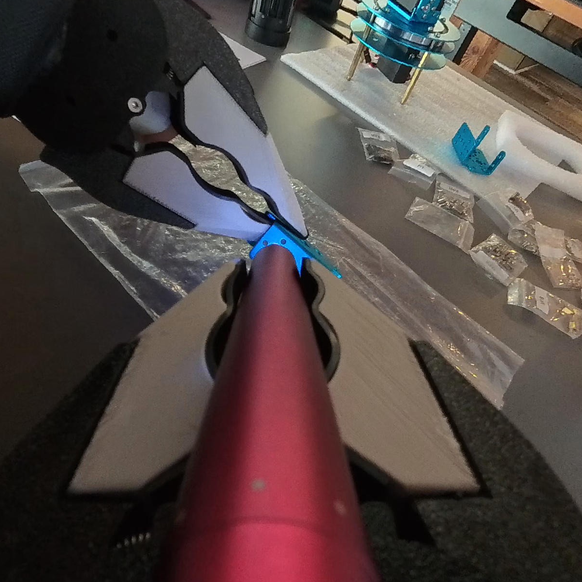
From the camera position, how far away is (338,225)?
30.7cm

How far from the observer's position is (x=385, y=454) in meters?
0.068

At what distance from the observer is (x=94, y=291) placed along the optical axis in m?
0.212

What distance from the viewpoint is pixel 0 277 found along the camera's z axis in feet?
0.659

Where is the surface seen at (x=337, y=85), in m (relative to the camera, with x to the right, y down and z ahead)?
(0.052, -0.235, 0.461)

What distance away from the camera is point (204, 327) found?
0.319 feet

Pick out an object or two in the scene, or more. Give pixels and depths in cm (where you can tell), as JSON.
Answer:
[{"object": "red screwdriver", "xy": [264, 492], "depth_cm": 5.0}, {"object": "bracket", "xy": [273, 239]}]

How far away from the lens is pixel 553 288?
1.097 feet

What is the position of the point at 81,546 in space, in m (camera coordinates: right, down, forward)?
(-0.030, 0.037, 0.053)

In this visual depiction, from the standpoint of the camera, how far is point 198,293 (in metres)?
0.111

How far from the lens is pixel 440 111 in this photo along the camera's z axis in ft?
1.627
